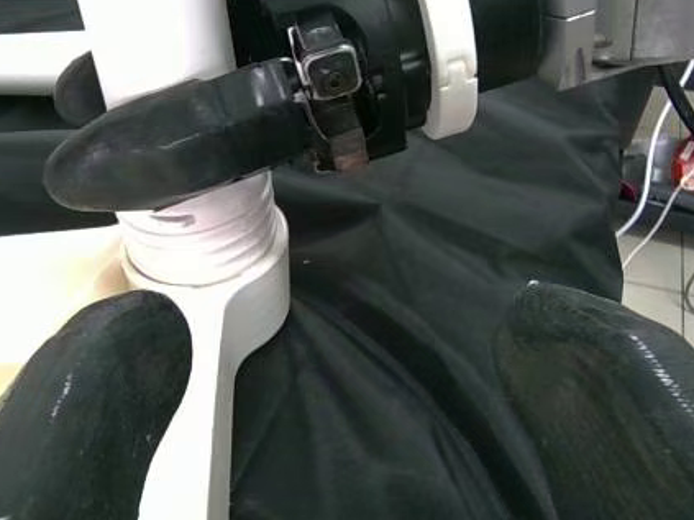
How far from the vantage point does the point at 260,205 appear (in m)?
0.191

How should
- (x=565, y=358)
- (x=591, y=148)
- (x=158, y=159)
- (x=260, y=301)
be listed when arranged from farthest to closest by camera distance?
(x=591, y=148), (x=260, y=301), (x=158, y=159), (x=565, y=358)

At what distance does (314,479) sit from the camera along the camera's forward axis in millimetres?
181

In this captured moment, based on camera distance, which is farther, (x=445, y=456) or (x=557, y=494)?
(x=445, y=456)

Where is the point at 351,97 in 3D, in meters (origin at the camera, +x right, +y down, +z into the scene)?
(0.001, -0.039, 0.163)

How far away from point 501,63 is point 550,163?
0.132 meters

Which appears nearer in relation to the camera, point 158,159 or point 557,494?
point 557,494

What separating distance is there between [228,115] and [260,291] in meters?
0.064

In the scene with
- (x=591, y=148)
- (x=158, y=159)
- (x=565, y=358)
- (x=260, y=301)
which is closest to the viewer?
(x=565, y=358)

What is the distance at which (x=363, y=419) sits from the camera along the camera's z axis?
0.198m

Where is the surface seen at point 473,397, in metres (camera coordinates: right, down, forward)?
(0.038, 0.042, 0.208)

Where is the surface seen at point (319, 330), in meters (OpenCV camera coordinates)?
(-0.009, 0.023, 0.222)

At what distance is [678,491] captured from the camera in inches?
2.49

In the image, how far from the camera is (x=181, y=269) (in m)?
0.189

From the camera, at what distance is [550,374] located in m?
0.088

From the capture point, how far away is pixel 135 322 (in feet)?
0.278

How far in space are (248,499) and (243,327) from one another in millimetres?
51

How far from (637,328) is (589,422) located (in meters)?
0.012

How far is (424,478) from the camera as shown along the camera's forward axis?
0.605ft

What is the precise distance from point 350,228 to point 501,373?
157 millimetres

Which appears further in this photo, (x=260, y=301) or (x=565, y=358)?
(x=260, y=301)

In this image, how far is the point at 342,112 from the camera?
0.534 ft

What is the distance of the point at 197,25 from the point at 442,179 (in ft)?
0.477
